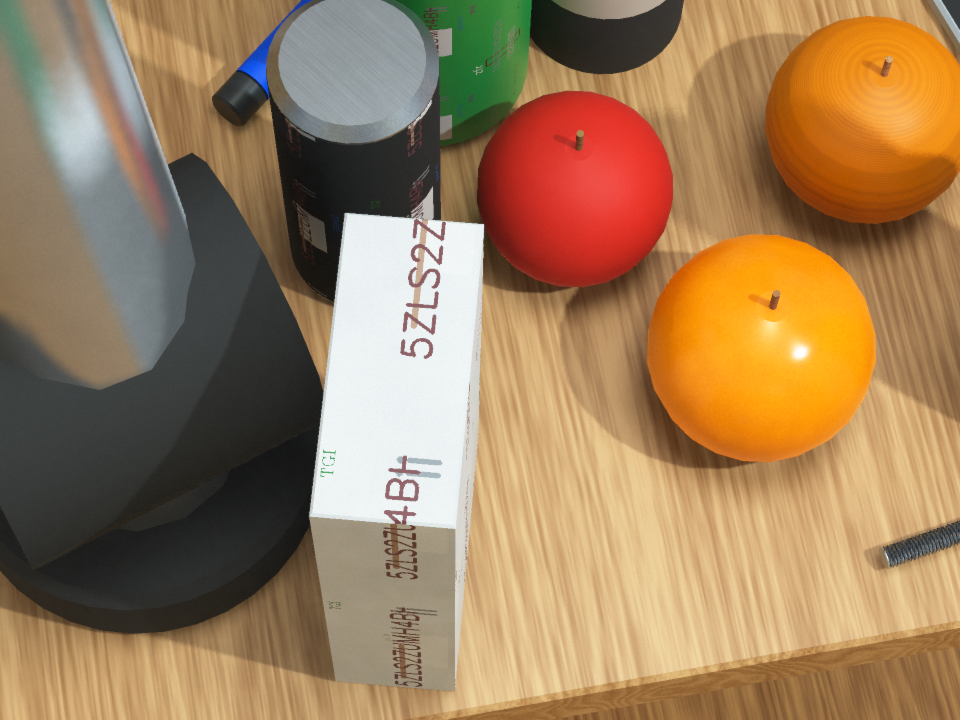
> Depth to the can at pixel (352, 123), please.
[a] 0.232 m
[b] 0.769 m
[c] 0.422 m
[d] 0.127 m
b
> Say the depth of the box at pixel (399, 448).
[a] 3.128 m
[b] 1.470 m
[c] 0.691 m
c
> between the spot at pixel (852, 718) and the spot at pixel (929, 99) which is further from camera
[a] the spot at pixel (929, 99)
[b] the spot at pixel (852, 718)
b
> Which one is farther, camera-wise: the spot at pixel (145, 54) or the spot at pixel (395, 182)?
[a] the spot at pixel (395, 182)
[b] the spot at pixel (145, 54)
b
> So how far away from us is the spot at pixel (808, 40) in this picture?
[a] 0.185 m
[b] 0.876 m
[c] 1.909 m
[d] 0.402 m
b
